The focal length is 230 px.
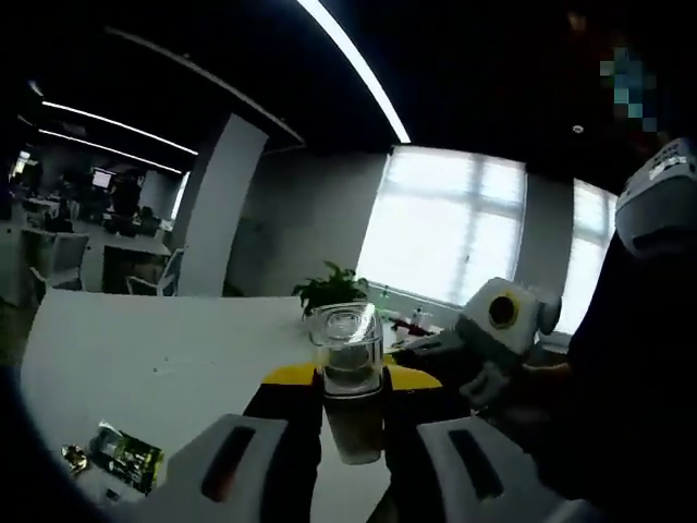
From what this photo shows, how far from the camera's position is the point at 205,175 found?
90.27 inches

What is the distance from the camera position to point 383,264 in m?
2.696

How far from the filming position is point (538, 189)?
1.881 meters

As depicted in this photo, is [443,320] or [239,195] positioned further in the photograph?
[239,195]

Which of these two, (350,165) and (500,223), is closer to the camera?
(500,223)

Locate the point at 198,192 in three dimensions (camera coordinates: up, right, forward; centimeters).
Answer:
(85.2, -189.9, 228.4)

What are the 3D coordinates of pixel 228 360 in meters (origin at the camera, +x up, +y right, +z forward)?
(-0.315, -0.399, 0.611)

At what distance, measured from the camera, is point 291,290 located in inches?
125.53

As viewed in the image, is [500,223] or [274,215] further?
[274,215]

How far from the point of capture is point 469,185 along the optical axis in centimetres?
230.9

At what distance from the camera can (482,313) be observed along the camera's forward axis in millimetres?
169

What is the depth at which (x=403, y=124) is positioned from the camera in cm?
203.1

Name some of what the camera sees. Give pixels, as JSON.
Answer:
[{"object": "clear-capped bottle", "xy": [350, 380]}, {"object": "counter", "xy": [141, 360]}]

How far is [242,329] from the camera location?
0.880 meters

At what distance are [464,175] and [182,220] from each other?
3585 mm

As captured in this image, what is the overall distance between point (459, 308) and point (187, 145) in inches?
236.73

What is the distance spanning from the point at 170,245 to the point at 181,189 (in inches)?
146.39

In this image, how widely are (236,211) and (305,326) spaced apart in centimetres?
239.0
